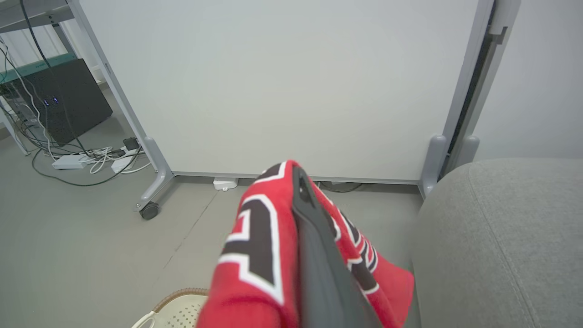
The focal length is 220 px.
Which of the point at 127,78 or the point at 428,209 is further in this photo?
the point at 127,78

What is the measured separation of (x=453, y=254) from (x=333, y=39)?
473mm

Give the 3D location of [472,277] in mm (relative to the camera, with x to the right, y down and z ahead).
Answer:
(214, 135, 248)

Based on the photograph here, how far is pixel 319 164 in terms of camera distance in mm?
729

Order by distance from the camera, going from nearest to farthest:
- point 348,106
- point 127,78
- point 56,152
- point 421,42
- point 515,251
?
1. point 515,251
2. point 421,42
3. point 348,106
4. point 127,78
5. point 56,152

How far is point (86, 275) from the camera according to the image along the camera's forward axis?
643 millimetres

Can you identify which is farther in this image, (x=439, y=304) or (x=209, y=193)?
(x=209, y=193)

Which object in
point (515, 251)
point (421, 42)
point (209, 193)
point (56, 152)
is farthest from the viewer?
point (56, 152)

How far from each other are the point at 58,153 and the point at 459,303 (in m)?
1.98

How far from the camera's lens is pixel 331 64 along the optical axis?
21.10 inches

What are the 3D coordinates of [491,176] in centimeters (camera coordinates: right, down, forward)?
(30.0, 2.1, 31.7)

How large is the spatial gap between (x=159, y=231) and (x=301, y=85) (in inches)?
26.33

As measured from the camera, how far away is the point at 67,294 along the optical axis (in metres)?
0.60

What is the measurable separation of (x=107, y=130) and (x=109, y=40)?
3.971 ft

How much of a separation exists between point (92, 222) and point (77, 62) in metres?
1.33

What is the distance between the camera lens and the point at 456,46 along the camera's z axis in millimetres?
460

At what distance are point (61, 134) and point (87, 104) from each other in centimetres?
29.3

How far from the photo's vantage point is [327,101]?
23.40 inches

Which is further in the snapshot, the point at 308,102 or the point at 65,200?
the point at 65,200

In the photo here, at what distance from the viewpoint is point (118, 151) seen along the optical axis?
1186 millimetres

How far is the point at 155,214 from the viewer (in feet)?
2.65

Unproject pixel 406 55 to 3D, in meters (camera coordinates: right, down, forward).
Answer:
(0.263, -0.241, 0.493)

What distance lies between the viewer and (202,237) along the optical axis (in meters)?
0.71
